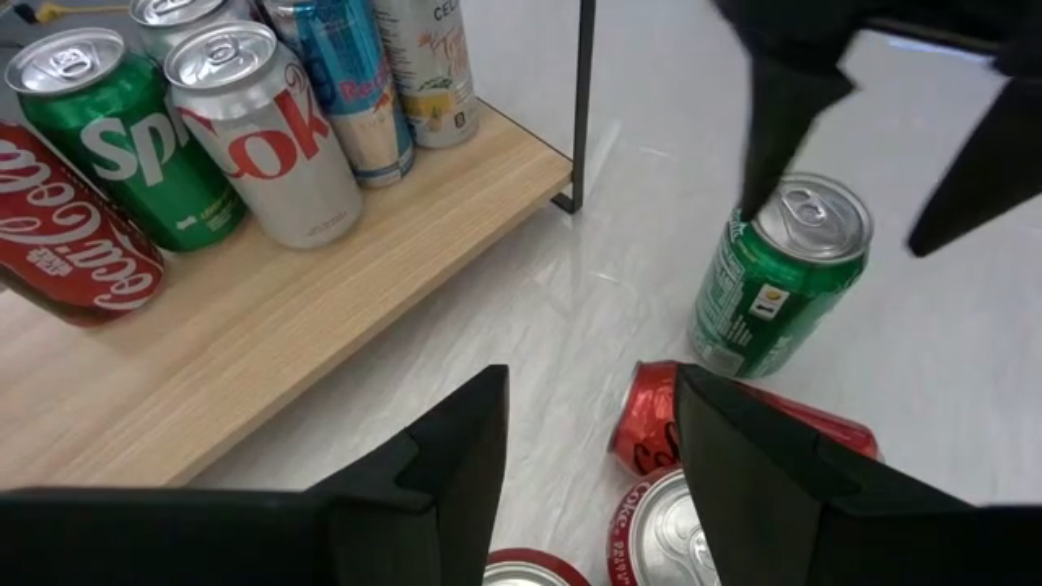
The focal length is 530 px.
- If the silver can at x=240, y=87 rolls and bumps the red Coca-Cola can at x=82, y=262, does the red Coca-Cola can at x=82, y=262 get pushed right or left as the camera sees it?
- Left
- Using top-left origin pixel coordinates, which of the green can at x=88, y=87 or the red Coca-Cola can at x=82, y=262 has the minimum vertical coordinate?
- The green can
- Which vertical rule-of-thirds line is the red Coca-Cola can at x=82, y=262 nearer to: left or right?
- Left
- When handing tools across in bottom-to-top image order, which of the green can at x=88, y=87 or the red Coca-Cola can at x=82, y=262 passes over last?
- The green can
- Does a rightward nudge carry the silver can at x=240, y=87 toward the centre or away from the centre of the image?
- Toward the centre
